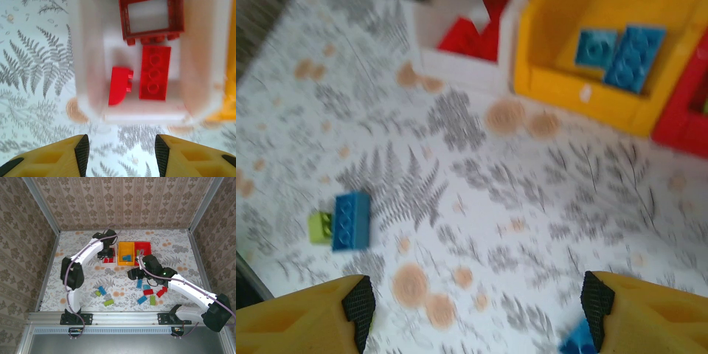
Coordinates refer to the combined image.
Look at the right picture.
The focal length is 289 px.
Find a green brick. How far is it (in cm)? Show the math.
Location: (320, 226)
Edges: (319, 211), (319, 244)
Span in pixels = 244 - 211 = 33 px
Actual span ~ 3.5 cm
Distance from the camera = focal length * actual span / span in pixels = 289 * 3.5 / 33 = 30.7 cm
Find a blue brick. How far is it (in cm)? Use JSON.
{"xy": [350, 220], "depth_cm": 30.6}
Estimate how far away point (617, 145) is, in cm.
24.7
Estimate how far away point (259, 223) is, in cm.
39.2
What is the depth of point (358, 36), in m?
0.423
